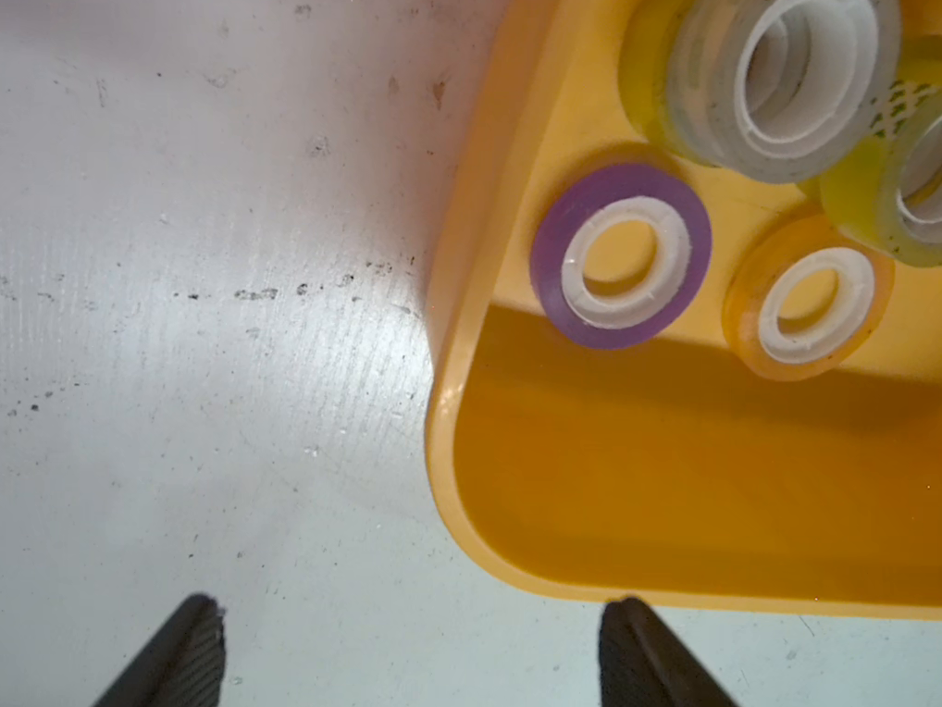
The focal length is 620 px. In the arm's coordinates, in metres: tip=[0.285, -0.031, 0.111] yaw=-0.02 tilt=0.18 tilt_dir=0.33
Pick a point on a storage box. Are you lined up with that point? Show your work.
Storage box: pixel (670, 505)
Spot straight below the gripper: (346, 324)
Error right in the image: about 0.092 m
Error up in the image: about -0.047 m
Image right, in the arm's axes = (cos(yaw), sin(yaw)) = (cos(-0.02), sin(-0.02)) = (1.000, -0.020)
Image up, in the arm's axes = (-sin(yaw), cos(yaw)) = (0.020, 1.000)
Move = error right * image right + error up * image up = 0.092 * (1.000, -0.020) + (-0.047) * (0.020, 1.000) = (0.091, -0.049) m
Target = tip + move = (0.285, -0.031) + (0.091, -0.049) = (0.376, -0.080) m
Length of the move = sqrt(0.091^2 + (-0.049)^2) = 0.103 m
Lined up (within 0.02 m)? 0.103 >= 0.02, so no
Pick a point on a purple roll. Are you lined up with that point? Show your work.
Purple roll: pixel (561, 237)
Spot straight below the gripper: (346, 324)
Error right in the image: about 0.062 m
Error up in the image: about 0.025 m
Image right, in the arm's axes = (cos(yaw), sin(yaw)) = (cos(-0.02), sin(-0.02)) = (1.000, -0.020)
Image up, in the arm's axes = (-sin(yaw), cos(yaw)) = (0.020, 1.000)
Move = error right * image right + error up * image up = 0.062 * (1.000, -0.020) + 0.025 * (0.020, 1.000) = (0.062, 0.024) m
Target = tip + move = (0.285, -0.031) + (0.062, 0.024) = (0.347, -0.007) m
Length of the move = sqrt(0.062^2 + 0.024^2) = 0.066 m
Lined up (within 0.02 m)? 0.066 >= 0.02, so no
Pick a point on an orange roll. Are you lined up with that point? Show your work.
Orange roll: pixel (744, 303)
Spot straight below the gripper: (346, 324)
Error right in the image: about 0.125 m
Error up in the image: about 0.000 m
Image right, in the arm's axes = (cos(yaw), sin(yaw)) = (cos(-0.02), sin(-0.02)) = (1.000, -0.020)
Image up, in the arm's axes = (-sin(yaw), cos(yaw)) = (0.020, 1.000)
Move = error right * image right + error up * image up = 0.125 * (1.000, -0.020) + 0.000 * (0.020, 1.000) = (0.125, -0.003) m
Target = tip + move = (0.285, -0.031) + (0.125, -0.003) = (0.410, -0.034) m
Length of the move = sqrt(0.125^2 + (-0.003)^2) = 0.125 m
Lined up (within 0.02 m)? 0.125 >= 0.02, so no
